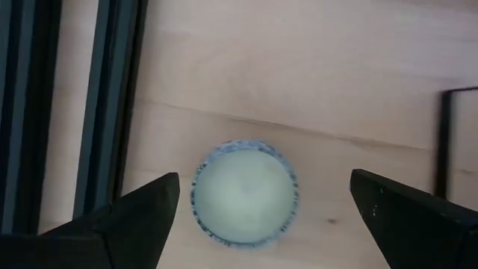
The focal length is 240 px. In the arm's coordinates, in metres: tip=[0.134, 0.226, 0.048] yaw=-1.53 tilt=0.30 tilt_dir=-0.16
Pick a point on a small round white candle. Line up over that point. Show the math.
Small round white candle: pixel (243, 192)
Where the gripper would land: (256, 168)
Gap right in the picture ≈ -0.008 m
Gap up in the picture ≈ -0.014 m
Picture right, in the arm's axes = (cos(yaw), sin(yaw)) = (cos(-1.53), sin(-1.53)) = (0.041, -0.999)
Picture up, in the arm's axes = (-sin(yaw), cos(yaw)) = (0.999, 0.041)
Move = gap right × picture right + gap up × picture up = -0.008 × (0.041, -0.999) + (-0.014) × (0.999, 0.041) = (-0.014, 0.007) m
New position = tip + move = (0.134, 0.226) + (-0.014, 0.007) = (0.120, 0.233) m
Distance to move = √((-0.014)² + 0.007²) = 0.016 m
Lined up to begin with (within 0.02 m)? 0.016 < 0.02, so yes
